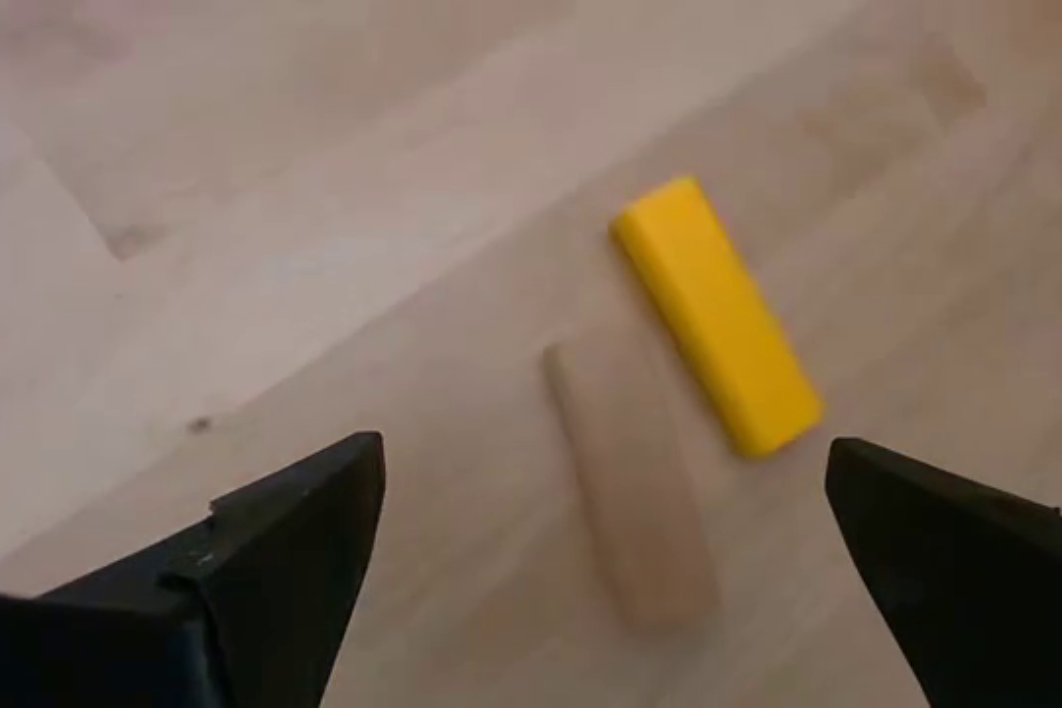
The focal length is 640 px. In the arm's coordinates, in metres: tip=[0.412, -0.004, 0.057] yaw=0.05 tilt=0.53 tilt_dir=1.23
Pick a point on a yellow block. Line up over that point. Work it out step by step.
Yellow block: pixel (720, 313)
Where the gripper would land: (537, 462)
Offset right in the picture ≈ 0.046 m
Offset up in the picture ≈ 0.039 m
Picture right, in the arm's axes = (cos(yaw), sin(yaw)) = (cos(0.05), sin(0.05)) = (0.999, 0.050)
Picture up, in the arm's axes = (-sin(yaw), cos(yaw)) = (-0.050, 0.999)
Move = offset right × picture right + offset up × picture up = 0.046 × (0.999, 0.050) + 0.039 × (-0.050, 0.999) = (0.044, 0.041) m
Target = tip + move = (0.412, -0.004) + (0.044, 0.041) = (0.456, 0.037) m
Length of the move = √(0.044² + 0.041²) = 0.060 m
Lined up before the move (within 0.02 m)? 0.060 ≥ 0.02, so no
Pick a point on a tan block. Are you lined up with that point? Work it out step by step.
Tan block: pixel (632, 488)
Where the gripper would land: (537, 462)
Offset right in the picture ≈ 0.026 m
Offset up in the picture ≈ -0.007 m
Picture right, in the arm's axes = (cos(yaw), sin(yaw)) = (cos(0.05), sin(0.05)) = (0.999, 0.050)
Picture up, in the arm's axes = (-sin(yaw), cos(yaw)) = (-0.050, 0.999)
Move = offset right × picture right + offset up × picture up = 0.026 × (0.999, 0.050) + (-0.007) × (-0.050, 0.999) = (0.026, -0.006) m
Target = tip + move = (0.412, -0.004) + (0.026, -0.006) = (0.438, -0.010) m
Length of the move = √(0.026² + (-0.006)²) = 0.027 m
Lined up (within 0.02 m)? 0.027 ≥ 0.02, so no
